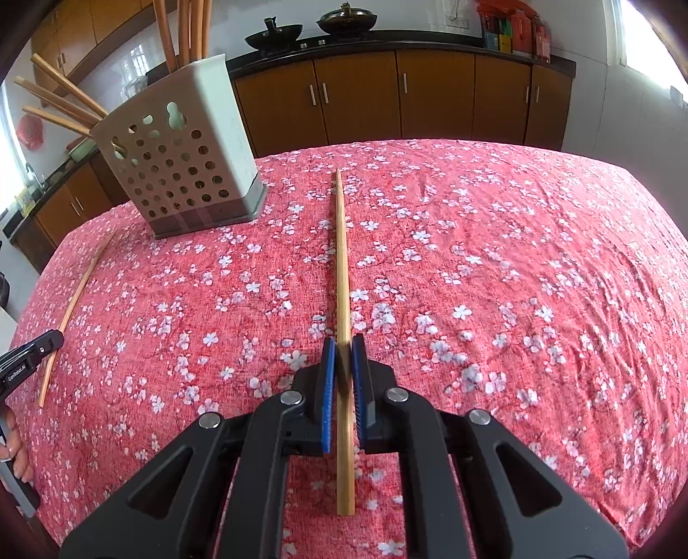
Operator: In this picture, how far from the camera is the spot at (400, 114)?
a. 257.3 centimeters
b. 168.6 centimeters
c. 110.5 centimeters
d. 72.5 centimeters
Robot: c
Operator: How far from the camera would you say the spot at (151, 386) is?
a. 12.4 centimeters
b. 6.3 centimeters
Robot: a
Operator: Camera-to-spot at (309, 266) range?
a. 17.0 centimeters
b. 27.1 centimeters
Robot: a
Operator: How far away does the spot at (316, 92) sit from the point where this was shot?
a. 172.9 centimeters
b. 100.1 centimeters
Robot: b
Operator: Tell me the distance from the viewpoint to the spot at (336, 227).
a. 12.9 centimeters
b. 19.2 centimeters
Robot: b
Operator: please estimate depth for the spot at (376, 430)
a. 49.9 centimeters
b. 6.5 centimeters
c. 12.8 centimeters
d. 25.3 centimeters
Robot: b
Operator: Camera-to-spot at (238, 124) range?
a. 50.6 centimeters
b. 18.0 centimeters
c. 35.8 centimeters
d. 25.4 centimeters
Robot: b
